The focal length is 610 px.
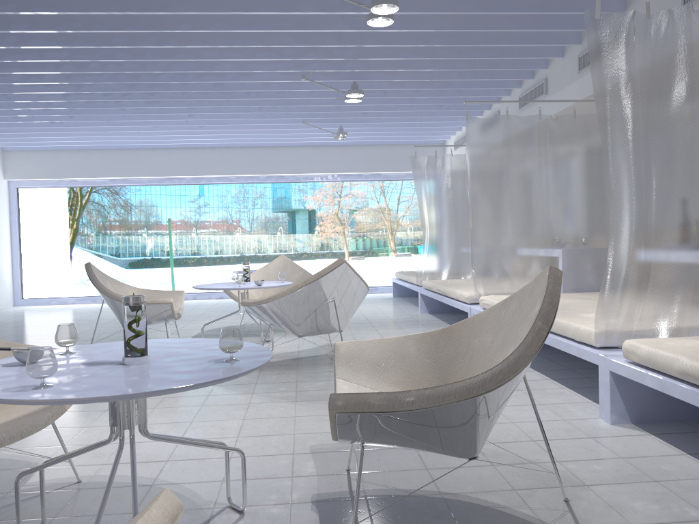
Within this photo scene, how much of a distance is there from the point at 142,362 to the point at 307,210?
10.0 meters

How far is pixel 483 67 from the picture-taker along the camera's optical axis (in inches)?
225

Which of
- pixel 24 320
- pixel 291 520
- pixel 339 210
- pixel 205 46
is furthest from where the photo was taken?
pixel 339 210

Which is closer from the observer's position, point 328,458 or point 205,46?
point 328,458

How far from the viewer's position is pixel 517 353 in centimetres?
159

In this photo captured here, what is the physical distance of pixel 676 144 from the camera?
109 inches

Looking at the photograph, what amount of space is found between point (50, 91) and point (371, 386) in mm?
5437

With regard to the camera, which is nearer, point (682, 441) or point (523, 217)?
point (682, 441)

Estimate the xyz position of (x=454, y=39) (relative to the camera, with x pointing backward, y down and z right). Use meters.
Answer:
(-4.98, -1.83, 0.86)

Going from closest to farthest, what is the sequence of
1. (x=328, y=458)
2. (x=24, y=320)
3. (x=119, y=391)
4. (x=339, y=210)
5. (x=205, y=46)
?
(x=119, y=391) < (x=328, y=458) < (x=205, y=46) < (x=24, y=320) < (x=339, y=210)

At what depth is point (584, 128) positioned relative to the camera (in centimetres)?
500

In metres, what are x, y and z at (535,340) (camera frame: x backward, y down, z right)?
(-1.64, 0.21, 0.50)

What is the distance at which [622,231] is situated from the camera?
2786mm

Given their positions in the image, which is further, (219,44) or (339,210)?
(339,210)

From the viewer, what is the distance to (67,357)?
5.88ft

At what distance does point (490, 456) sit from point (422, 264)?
4897 millimetres

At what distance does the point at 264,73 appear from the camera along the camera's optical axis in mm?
5899

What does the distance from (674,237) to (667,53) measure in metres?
0.84

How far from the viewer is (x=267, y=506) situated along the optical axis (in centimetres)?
197

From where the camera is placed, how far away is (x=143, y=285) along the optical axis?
37.4ft

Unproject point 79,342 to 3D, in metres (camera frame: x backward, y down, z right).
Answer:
(-5.61, 0.75, -2.50)

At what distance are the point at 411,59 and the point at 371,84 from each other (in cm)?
77

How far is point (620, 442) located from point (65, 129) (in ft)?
25.9
